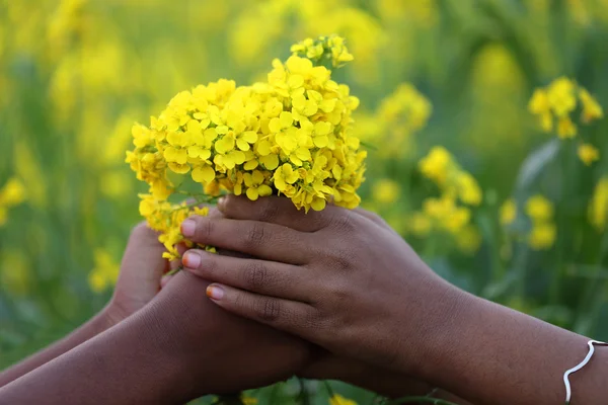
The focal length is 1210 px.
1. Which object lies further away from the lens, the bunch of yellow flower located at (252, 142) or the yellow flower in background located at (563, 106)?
The yellow flower in background, I'd say.
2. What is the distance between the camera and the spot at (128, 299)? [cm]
Somewhere near 74.4 centimeters.
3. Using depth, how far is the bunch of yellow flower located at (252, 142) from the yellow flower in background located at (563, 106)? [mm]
They're about 374 millimeters apart.
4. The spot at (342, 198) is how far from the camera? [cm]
Somewhere near 69.5 centimeters.
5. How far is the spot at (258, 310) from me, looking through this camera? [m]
Roughly 0.670 meters.
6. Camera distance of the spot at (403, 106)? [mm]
It's 1153 millimeters away.
